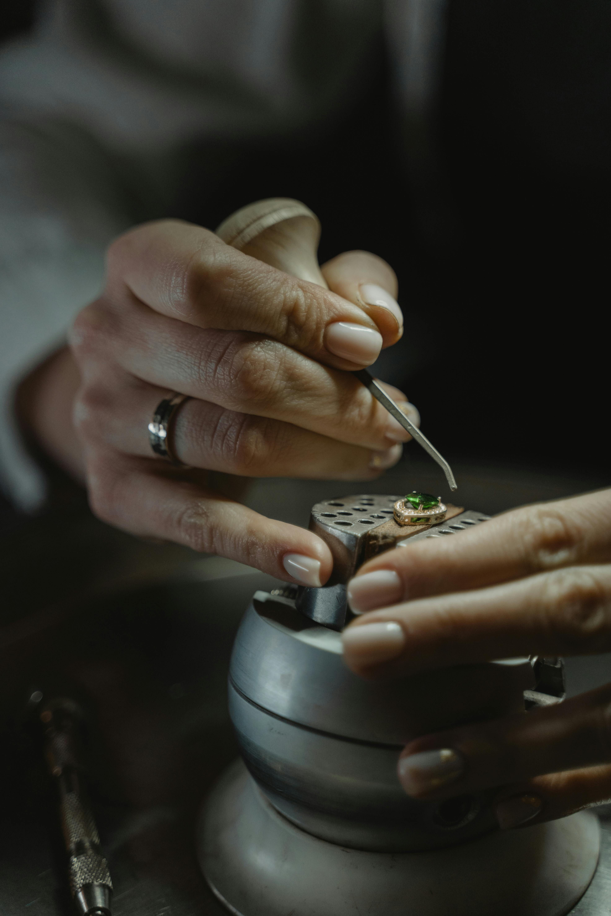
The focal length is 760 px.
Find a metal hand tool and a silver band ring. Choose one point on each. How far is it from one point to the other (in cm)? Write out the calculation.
Metal hand tool: at (299, 258), depth ~ 21.6 cm
Silver band ring: at (165, 425), depth ~ 22.7 cm
Difference in the image plane ~ 6.1 cm
Depth difference = 22.7 - 21.6 = 1.1 cm
Total distance = sqrt(difference in the image plane**2 + depth difference**2) = sqrt(6.1**2 + 1.1**2) = 6.2 cm
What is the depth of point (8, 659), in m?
0.230
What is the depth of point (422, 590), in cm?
15.1
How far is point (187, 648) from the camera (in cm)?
24.8
